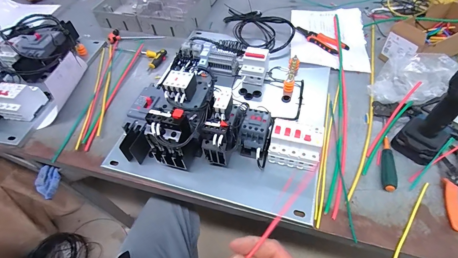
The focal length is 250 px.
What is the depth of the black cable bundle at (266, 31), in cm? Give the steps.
Edges: (222, 20), (291, 40)
Physical size across the view ~ 21.6 cm
Apparent size = sqrt((291 - 222)**2 + (40 - 20)**2) = 72 px
Depth = focal length * physical size / apparent size = 250 * 21.6 / 72 = 75.0 cm
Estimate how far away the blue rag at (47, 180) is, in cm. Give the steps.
Edges: (57, 168), (44, 198)
Physical size across the view ~ 8.4 cm
Apparent size = sqrt((57 - 44)**2 + (198 - 168)**2) = 33 px
Depth = focal length * physical size / apparent size = 250 * 8.4 / 33 = 63.6 cm
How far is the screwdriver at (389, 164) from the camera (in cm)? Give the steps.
Edges: (386, 136), (389, 192)
Physical size across the view ~ 10.7 cm
Apparent size = sqrt((389 - 386)**2 + (192 - 136)**2) = 56 px
Depth = focal length * physical size / apparent size = 250 * 10.7 / 56 = 47.8 cm
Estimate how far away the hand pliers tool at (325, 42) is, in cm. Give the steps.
Edges: (296, 27), (347, 50)
Physical size across the view ~ 16.5 cm
Apparent size = sqrt((347 - 296)**2 + (50 - 27)**2) = 56 px
Depth = focal length * physical size / apparent size = 250 * 16.5 / 56 = 73.7 cm
